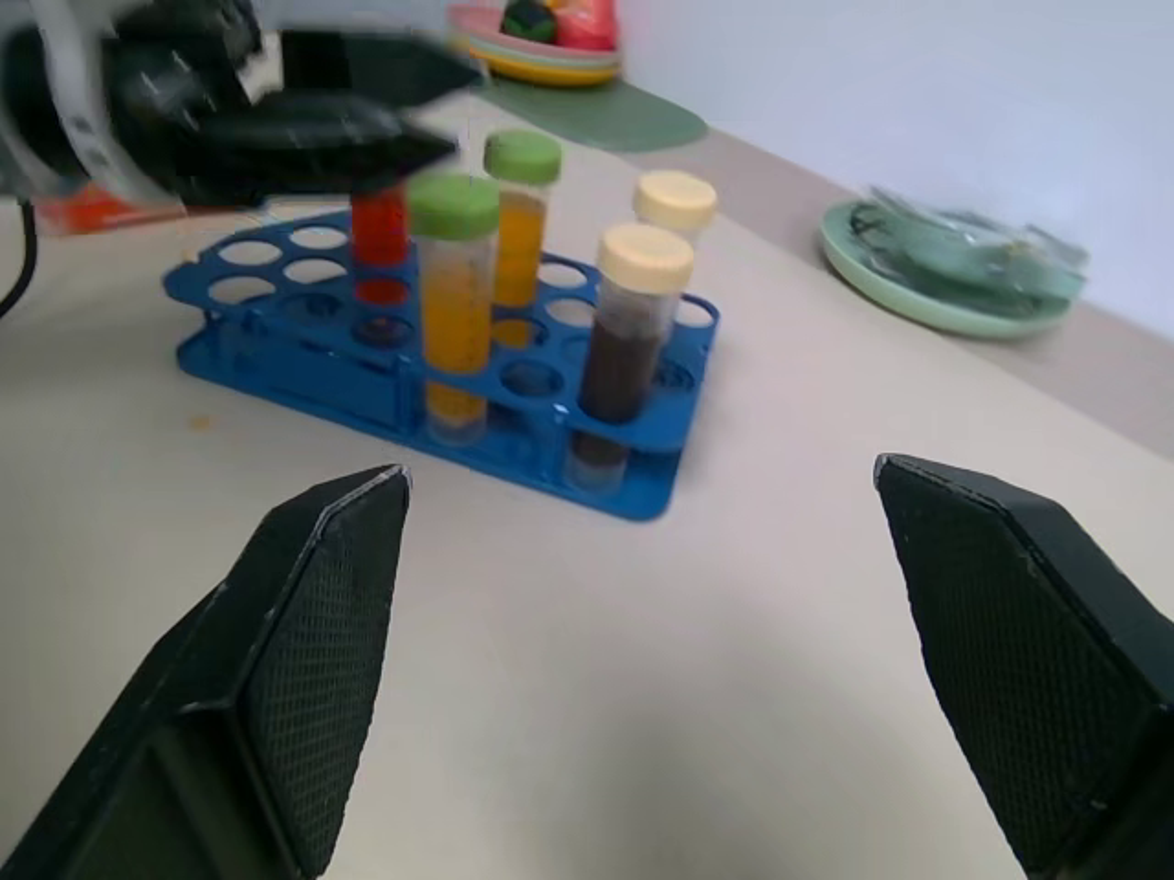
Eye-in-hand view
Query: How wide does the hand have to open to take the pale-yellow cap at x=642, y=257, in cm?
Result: 3.1cm
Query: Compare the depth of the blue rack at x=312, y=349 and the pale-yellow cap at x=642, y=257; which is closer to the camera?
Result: the pale-yellow cap
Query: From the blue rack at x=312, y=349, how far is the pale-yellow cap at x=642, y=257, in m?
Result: 0.157m
